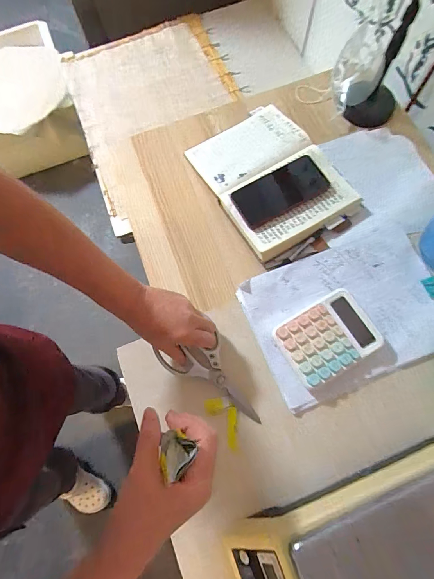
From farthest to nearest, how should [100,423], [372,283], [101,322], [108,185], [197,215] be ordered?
[101,322] > [100,423] > [108,185] > [197,215] > [372,283]

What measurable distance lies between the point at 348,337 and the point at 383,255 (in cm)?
15.9

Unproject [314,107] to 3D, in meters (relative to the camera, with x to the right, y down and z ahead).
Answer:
(0.207, -0.385, 0.655)

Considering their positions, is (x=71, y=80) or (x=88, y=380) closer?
(x=88, y=380)

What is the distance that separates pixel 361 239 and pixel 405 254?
0.072 meters

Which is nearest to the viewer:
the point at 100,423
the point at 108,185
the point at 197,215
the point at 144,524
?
the point at 144,524

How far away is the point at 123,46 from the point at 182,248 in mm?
956

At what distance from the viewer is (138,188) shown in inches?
23.66

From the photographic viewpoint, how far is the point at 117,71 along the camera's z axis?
104.6 centimetres

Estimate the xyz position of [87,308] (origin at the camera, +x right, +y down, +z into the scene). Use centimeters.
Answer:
(-51.1, 7.5, 122.0)

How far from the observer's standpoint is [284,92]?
0.641m

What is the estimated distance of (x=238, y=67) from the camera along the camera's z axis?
3.617ft

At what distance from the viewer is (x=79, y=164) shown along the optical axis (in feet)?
4.909

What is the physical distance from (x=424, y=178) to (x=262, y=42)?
924 millimetres

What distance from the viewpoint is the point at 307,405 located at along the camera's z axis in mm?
452

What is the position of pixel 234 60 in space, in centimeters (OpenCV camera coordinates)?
(6.1, -81.7, 110.3)

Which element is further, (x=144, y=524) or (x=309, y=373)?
(x=309, y=373)

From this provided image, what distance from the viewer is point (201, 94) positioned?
1.077 metres

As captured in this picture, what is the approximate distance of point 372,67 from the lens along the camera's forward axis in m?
0.584

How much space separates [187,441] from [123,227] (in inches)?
28.55

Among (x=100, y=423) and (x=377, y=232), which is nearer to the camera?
(x=377, y=232)

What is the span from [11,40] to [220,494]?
187.4 cm

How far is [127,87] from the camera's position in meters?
1.058
